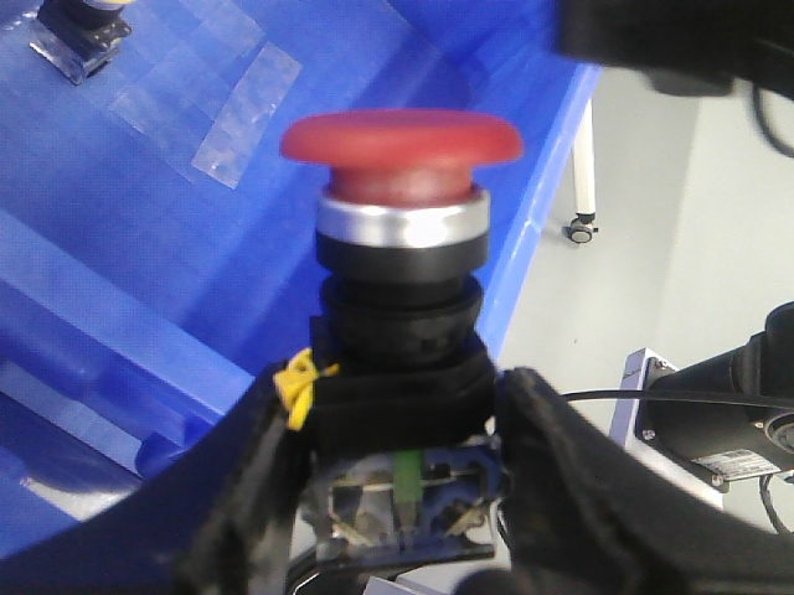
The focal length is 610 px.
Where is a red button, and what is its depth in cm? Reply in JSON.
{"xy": [392, 158], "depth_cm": 9.3}
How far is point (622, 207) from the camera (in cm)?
182.2
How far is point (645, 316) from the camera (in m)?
1.683
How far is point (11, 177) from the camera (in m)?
0.314
